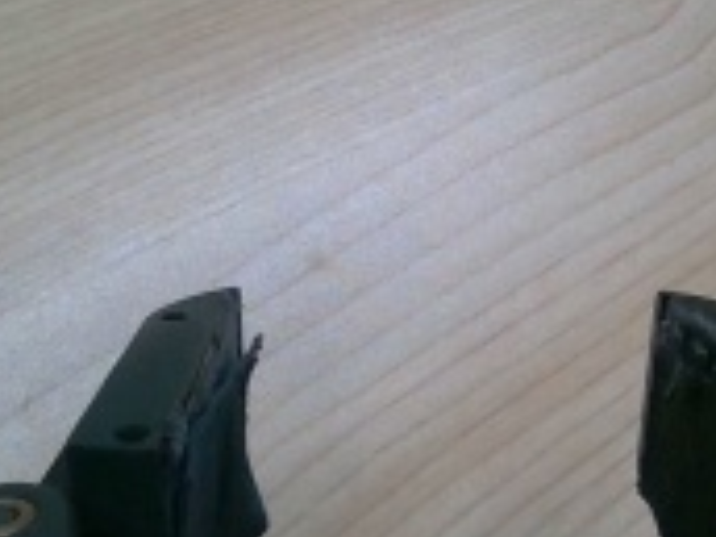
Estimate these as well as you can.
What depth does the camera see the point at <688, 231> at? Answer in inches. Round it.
7 inches
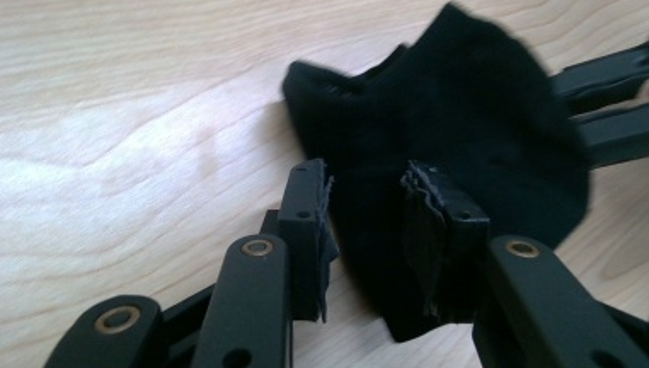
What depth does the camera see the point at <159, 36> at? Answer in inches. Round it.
5 inches
